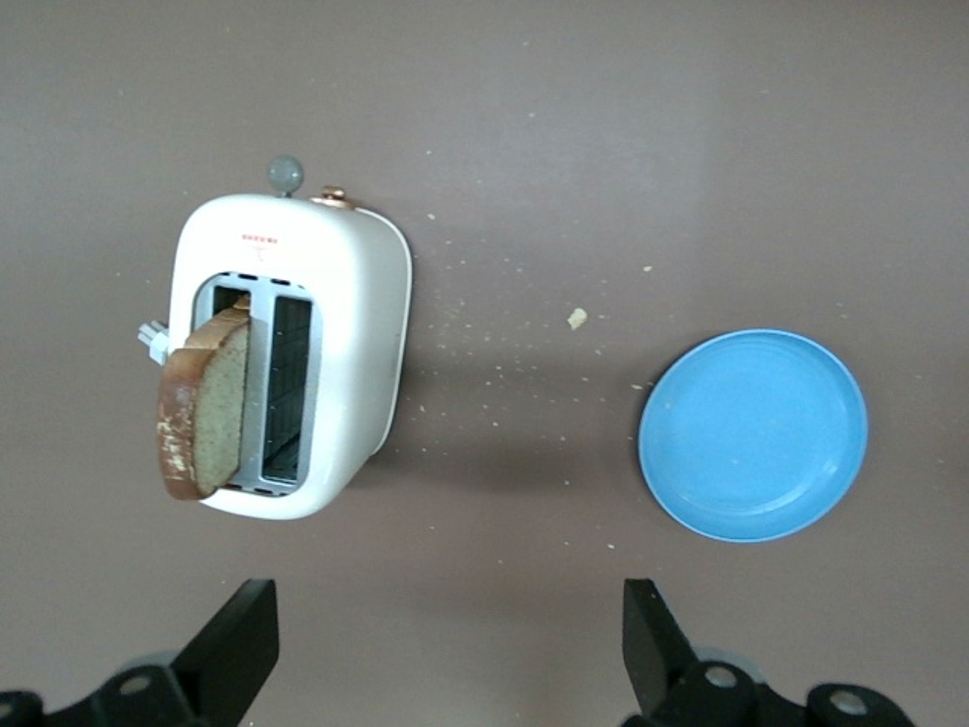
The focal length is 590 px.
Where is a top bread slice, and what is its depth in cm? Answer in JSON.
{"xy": [203, 377], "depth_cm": 32.8}
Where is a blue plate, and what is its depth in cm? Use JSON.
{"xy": [754, 423], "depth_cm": 53.3}
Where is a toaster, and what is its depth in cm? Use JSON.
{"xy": [318, 265], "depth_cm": 37.3}
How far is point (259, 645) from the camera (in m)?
0.139
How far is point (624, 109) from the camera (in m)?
0.493
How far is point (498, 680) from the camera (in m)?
0.608
